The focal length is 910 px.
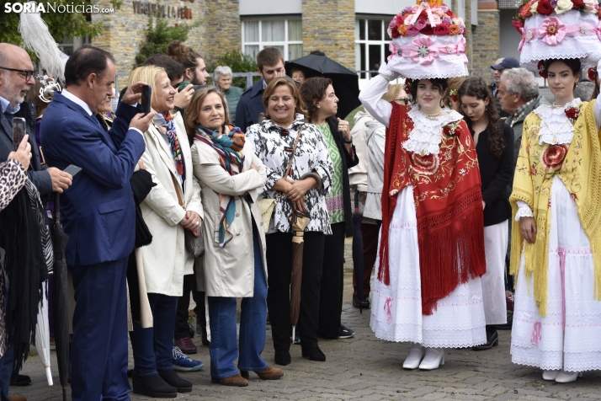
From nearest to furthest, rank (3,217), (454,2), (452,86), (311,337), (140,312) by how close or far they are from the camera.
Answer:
1. (3,217)
2. (140,312)
3. (311,337)
4. (452,86)
5. (454,2)

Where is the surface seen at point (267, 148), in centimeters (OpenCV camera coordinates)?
(-25, -39, 680)

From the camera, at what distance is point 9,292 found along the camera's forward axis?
4672 mm

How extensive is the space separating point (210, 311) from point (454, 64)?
2453mm

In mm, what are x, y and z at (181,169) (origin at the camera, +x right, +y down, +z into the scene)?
(-796, -205, 6047)

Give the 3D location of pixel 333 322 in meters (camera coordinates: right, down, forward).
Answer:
(0.28, 1.03, 7.69)

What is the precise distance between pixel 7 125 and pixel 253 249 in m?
2.05

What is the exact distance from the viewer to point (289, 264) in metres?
6.80

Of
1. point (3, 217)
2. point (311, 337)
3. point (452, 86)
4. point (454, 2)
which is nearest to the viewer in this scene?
point (3, 217)

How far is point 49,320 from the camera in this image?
18.8ft

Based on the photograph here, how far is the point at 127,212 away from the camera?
5.22 meters

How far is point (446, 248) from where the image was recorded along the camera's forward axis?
6.64 m

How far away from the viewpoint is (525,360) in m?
6.34

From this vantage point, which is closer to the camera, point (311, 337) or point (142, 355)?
point (142, 355)

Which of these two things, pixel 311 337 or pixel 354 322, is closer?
pixel 311 337

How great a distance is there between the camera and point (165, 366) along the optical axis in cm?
608

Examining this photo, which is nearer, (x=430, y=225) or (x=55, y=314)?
(x=55, y=314)

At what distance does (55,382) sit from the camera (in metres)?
6.45

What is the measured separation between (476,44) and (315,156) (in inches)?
1542

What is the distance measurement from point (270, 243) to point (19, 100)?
237 centimetres

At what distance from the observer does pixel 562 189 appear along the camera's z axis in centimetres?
624

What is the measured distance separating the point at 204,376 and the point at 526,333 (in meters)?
2.31

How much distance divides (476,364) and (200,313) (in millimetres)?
2312
